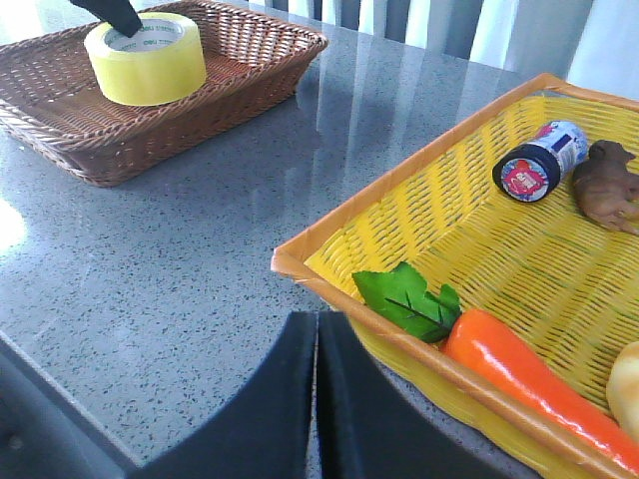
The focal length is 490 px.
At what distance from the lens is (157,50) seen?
46.3 centimetres

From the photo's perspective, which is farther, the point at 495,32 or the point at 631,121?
the point at 495,32

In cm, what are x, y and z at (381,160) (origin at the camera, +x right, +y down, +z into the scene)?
(6.7, -6.9, 50.3)

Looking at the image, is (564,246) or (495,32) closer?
(564,246)

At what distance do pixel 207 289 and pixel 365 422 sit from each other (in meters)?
0.300

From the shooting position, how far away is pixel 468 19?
73.3cm

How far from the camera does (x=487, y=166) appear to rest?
0.428m

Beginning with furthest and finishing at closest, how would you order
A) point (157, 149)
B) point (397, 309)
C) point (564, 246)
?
point (157, 149) > point (564, 246) > point (397, 309)

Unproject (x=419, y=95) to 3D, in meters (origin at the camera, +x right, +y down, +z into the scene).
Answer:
(0.131, -0.168, 0.624)

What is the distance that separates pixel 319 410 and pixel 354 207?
22.0 centimetres

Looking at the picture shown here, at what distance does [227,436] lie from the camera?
0.212ft

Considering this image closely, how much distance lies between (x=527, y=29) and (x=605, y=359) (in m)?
0.519

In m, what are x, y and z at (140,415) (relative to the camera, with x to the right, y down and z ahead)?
(-0.100, 0.107, 0.282)

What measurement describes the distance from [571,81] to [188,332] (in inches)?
24.68

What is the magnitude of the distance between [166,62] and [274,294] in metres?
0.263

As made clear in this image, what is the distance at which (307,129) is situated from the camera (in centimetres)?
54.5

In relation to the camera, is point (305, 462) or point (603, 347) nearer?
point (305, 462)

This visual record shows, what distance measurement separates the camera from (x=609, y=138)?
0.473 meters

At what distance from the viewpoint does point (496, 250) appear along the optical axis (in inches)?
15.21

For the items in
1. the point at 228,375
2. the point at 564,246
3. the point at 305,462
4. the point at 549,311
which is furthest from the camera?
the point at 564,246

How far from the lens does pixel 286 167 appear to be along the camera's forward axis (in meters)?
0.485

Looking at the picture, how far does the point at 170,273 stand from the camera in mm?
367

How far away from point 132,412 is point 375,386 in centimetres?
24.6
